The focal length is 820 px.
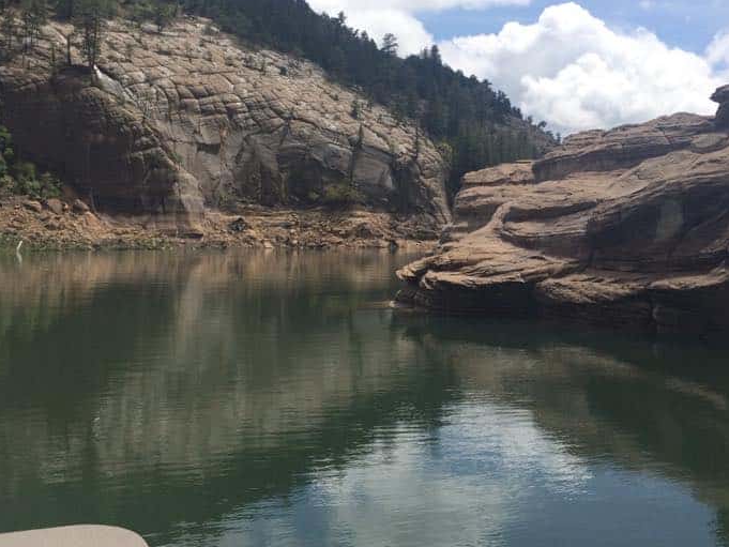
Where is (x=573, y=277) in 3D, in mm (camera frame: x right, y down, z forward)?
(9385, 179, 36999)

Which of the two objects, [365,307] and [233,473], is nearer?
[233,473]

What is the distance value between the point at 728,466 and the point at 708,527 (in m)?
3.73

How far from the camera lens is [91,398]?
831 inches

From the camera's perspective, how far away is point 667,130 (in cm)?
4070

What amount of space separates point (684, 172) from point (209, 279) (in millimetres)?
32125

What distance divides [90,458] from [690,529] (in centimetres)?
1120

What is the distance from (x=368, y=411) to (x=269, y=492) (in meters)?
6.86

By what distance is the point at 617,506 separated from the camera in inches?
593

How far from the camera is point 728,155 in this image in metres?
33.7

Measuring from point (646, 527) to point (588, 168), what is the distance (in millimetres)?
31827

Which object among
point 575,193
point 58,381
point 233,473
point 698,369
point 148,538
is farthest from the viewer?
point 575,193

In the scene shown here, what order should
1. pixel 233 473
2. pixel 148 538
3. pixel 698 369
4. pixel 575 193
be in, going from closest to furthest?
pixel 148 538
pixel 233 473
pixel 698 369
pixel 575 193

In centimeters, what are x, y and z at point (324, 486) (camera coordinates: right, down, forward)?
(-74, 398, 1555)

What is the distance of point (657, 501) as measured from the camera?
606 inches

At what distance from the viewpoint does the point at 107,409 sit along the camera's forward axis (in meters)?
20.1

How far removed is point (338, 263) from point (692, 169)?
149 ft

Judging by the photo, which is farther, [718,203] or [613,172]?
[613,172]

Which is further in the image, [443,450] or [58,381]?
[58,381]

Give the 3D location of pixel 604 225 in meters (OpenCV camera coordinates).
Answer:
(10.68, -2.16, 36.54)

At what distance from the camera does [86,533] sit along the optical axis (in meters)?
8.14

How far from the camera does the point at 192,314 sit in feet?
126

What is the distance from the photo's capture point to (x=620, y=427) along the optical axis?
2061cm
